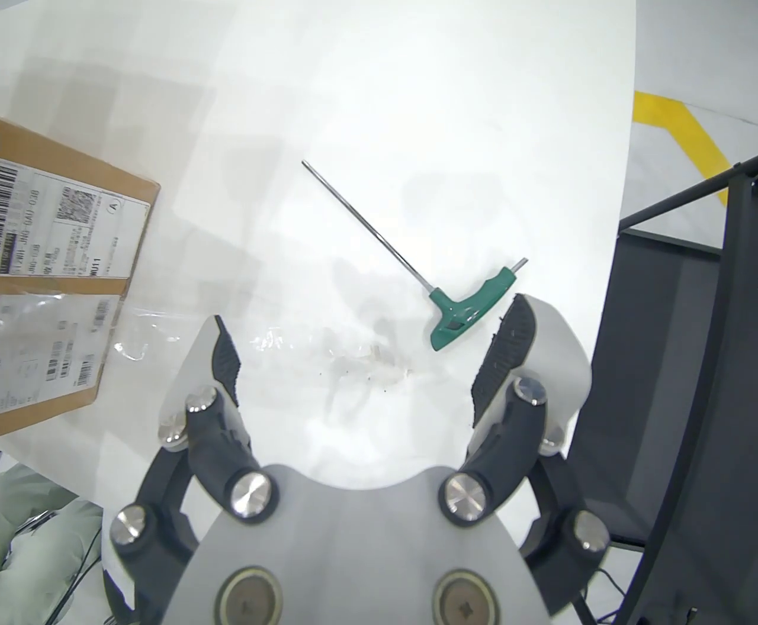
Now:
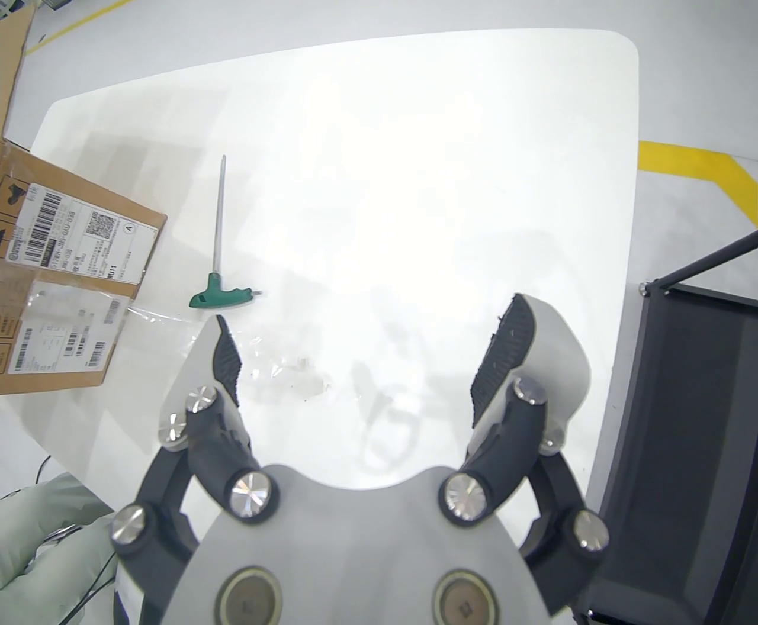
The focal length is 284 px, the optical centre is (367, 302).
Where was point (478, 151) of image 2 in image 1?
[471, 83]
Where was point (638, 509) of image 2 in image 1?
[586, 431]
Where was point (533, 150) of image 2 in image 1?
[531, 85]
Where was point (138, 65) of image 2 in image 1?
out of view
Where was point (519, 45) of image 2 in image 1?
out of view
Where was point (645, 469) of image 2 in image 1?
[592, 396]
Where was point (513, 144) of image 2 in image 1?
[510, 77]
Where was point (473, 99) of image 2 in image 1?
[464, 20]
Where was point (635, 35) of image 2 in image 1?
out of view
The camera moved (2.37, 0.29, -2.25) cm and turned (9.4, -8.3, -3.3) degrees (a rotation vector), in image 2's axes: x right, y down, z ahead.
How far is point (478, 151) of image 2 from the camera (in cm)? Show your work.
Same point in image 1: (471, 83)
Lens distortion: too large to triangulate
Depth by eye ≈ 24.1 cm
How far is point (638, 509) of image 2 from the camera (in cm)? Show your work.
Same point in image 1: (586, 431)
Lens distortion: too large to triangulate
Depth by eye ≈ 55.9 cm
